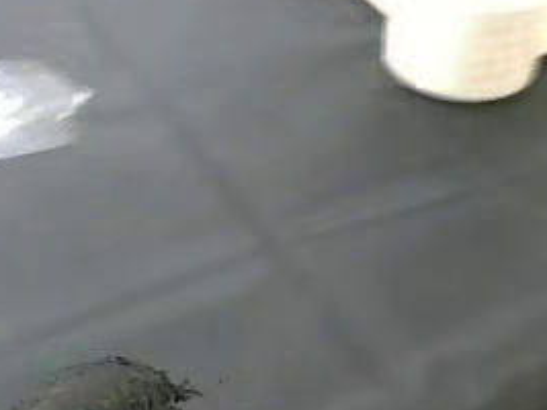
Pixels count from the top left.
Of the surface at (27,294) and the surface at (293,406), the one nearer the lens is the surface at (293,406).
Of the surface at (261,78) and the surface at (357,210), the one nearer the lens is the surface at (357,210).
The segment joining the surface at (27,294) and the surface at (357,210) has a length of 9 cm.
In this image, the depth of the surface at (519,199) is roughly 23 cm.
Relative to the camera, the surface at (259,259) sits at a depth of 22 cm.
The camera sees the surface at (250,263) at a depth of 21 cm.
